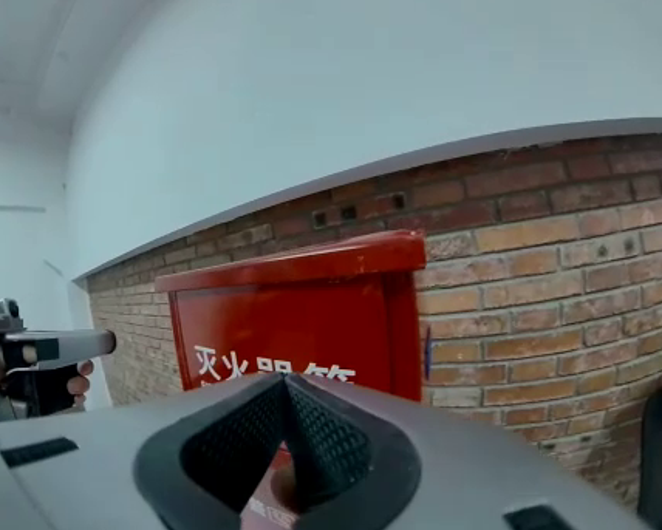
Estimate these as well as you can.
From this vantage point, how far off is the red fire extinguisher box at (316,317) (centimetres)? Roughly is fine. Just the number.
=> 19
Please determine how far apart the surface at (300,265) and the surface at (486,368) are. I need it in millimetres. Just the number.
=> 542
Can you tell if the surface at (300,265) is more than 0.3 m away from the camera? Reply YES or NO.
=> NO
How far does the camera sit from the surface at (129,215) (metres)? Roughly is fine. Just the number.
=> 0.77
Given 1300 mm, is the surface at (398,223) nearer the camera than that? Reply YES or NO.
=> YES
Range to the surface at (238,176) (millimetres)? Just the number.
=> 526
